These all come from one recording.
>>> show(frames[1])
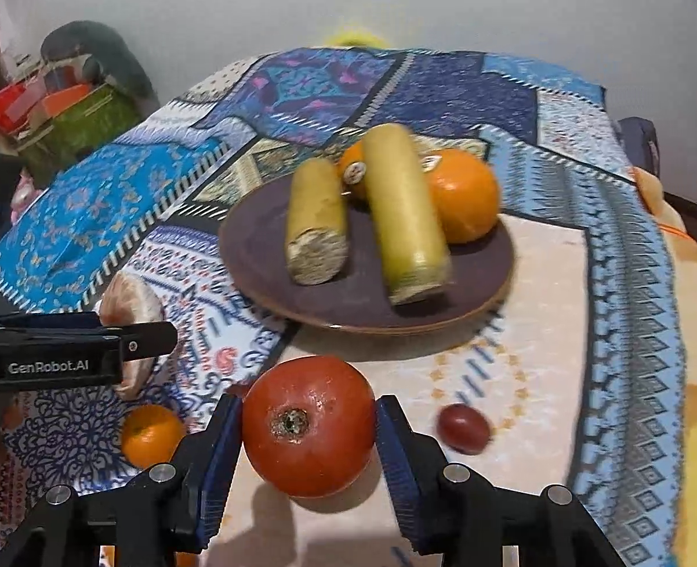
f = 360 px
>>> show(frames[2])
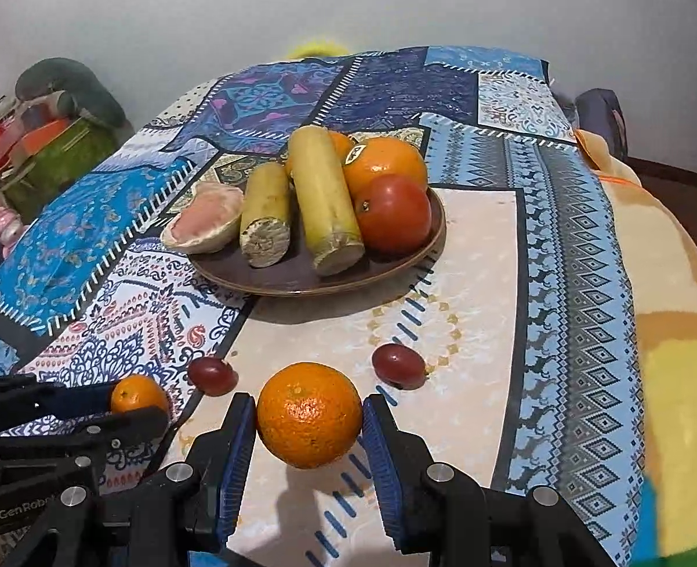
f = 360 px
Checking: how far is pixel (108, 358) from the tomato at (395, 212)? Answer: About 22.2 cm.
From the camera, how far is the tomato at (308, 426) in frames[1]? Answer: About 10.0 cm.
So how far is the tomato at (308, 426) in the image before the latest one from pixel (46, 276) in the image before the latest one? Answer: About 30.3 cm.
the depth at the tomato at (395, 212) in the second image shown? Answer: About 20.8 cm.
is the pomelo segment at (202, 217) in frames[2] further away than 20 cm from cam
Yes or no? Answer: Yes.
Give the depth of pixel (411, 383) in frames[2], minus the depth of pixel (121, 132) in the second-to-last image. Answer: -106.4 cm.
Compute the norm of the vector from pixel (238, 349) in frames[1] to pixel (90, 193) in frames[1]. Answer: About 26.1 cm.
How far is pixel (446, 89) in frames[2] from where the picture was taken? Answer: About 41.3 cm.
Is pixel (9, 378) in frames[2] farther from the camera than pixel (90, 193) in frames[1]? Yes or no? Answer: No.
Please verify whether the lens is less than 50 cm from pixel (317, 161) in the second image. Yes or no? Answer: Yes.
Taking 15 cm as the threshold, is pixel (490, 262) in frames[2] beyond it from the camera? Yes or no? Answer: Yes.
